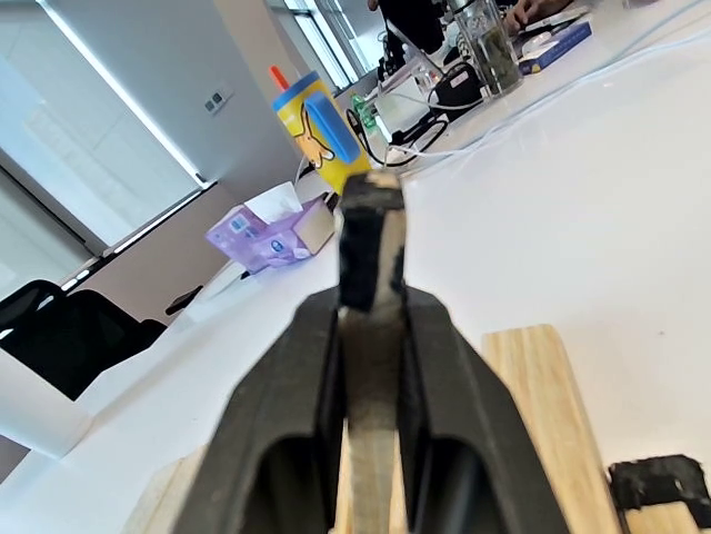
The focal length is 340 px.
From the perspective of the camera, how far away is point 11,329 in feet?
3.965

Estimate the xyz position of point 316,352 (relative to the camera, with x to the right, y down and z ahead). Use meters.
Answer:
(-0.009, 0.014, 0.068)

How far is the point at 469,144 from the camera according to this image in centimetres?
49.7

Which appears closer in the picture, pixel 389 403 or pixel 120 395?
pixel 389 403

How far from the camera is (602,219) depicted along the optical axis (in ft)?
0.723

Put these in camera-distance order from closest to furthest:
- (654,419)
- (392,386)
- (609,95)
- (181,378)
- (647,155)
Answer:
(392,386) → (654,419) → (647,155) → (609,95) → (181,378)

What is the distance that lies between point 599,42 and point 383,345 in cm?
66.9

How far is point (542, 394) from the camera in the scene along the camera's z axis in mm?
139

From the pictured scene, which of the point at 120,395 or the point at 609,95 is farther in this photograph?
the point at 120,395

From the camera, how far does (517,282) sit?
0.731 feet

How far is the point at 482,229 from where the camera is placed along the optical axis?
298mm

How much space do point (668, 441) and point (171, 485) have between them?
0.289 meters

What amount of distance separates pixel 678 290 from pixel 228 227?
2.030 ft

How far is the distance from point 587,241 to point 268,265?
560 millimetres

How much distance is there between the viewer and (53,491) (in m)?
0.412

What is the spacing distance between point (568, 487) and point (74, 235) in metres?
2.197

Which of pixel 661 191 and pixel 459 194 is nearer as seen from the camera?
pixel 661 191

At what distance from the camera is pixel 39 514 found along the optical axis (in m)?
0.381

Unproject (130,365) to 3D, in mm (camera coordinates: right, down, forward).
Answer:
(-471, 169, 687)

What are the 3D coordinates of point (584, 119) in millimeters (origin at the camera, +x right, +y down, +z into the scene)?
(227, -165, 343)

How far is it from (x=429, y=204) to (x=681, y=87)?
0.244 m

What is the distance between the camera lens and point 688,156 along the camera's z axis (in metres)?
0.216

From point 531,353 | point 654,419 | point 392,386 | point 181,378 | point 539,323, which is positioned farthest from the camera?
point 181,378
